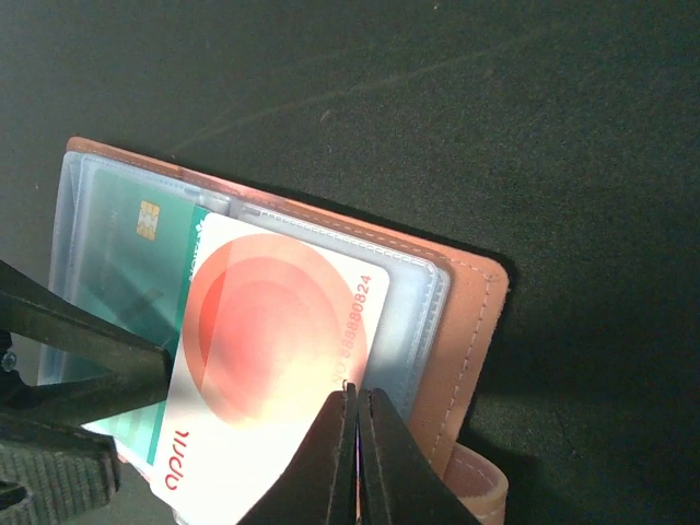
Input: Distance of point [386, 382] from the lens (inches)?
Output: 3.7 inches
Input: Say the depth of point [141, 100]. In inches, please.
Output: 5.8 inches
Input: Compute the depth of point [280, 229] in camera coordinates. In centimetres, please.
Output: 10.6 centimetres
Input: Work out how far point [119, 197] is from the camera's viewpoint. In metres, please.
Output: 0.134 metres
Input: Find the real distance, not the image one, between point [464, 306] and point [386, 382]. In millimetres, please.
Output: 23 millimetres
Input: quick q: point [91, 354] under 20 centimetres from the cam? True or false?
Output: true
